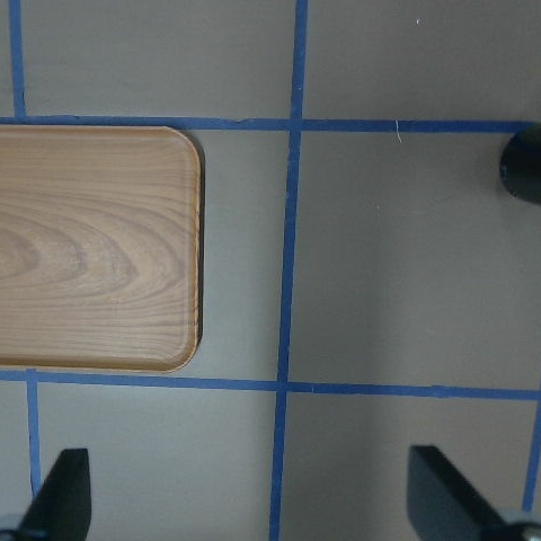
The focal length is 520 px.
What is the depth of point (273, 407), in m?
0.499
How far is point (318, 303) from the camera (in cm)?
47.9
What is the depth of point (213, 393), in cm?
50.0
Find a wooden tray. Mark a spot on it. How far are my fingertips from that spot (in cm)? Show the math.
Where the fingertips would meet: at (245, 459), depth ≈ 16.0 cm
Wooden tray: at (27, 245), depth ≈ 48.2 cm
Forward = object depth - fingertip depth = 48.2 - 16.0 = 32.2 cm
Right of the fingertips ≈ -17.7 cm
Down from the fingertips ≈ -8.1 cm
Total distance = sqrt(forward^2 + right^2 + down^2) = sqrt(32.2^2 + (-17.7)^2 + (-8.1)^2) = 37.6 cm
